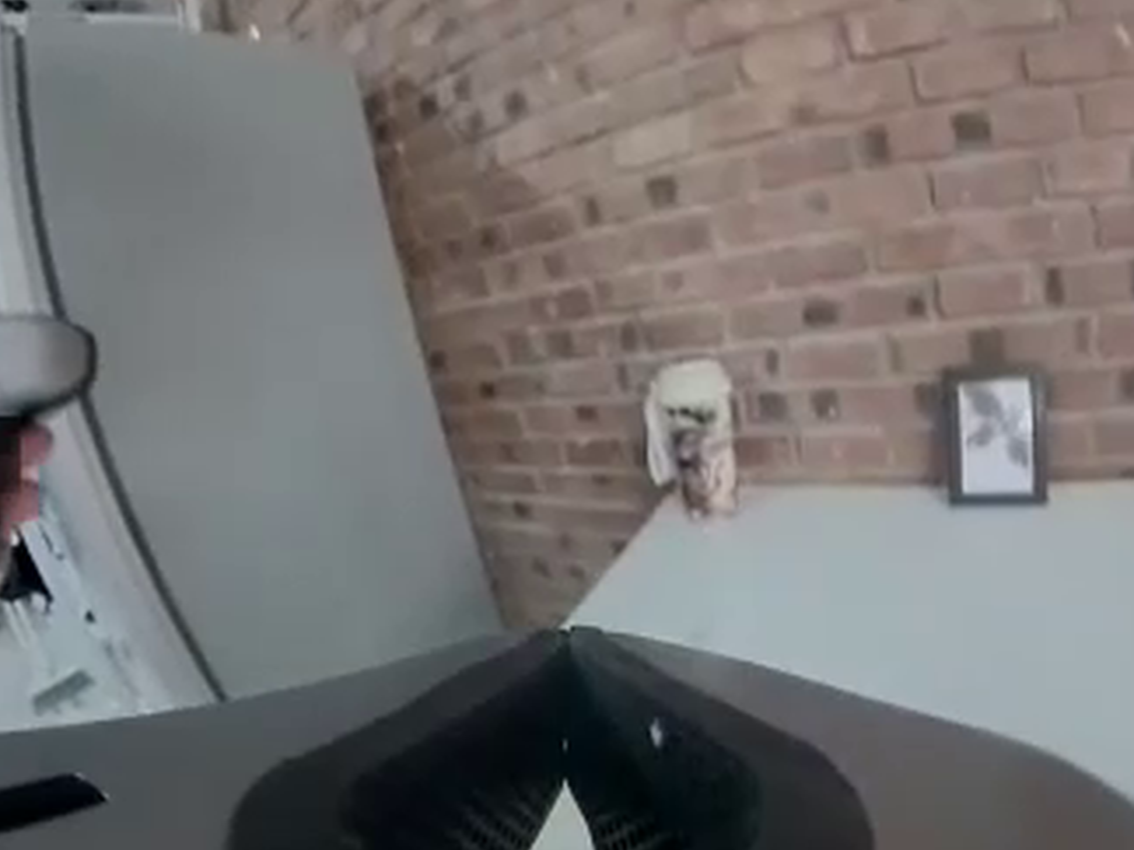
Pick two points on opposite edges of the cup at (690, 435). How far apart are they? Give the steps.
Actual span ≈ 17.3 cm
Endpoints: (686, 362), (694, 508)
Apparent span = sqrt((694 - 686)^2 + (508 - 362)^2) = 146 px
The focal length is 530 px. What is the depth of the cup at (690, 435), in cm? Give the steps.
Distance from the camera = focal length * actual span / apparent span = 530 * 17.3 / 146 = 62.8 cm
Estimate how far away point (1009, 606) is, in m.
0.344
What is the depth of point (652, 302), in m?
0.675
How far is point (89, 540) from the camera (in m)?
0.406
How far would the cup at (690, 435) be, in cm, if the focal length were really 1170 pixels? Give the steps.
Distance from the camera = focal length * actual span / apparent span = 1170 * 17.3 / 146 = 138.6 cm
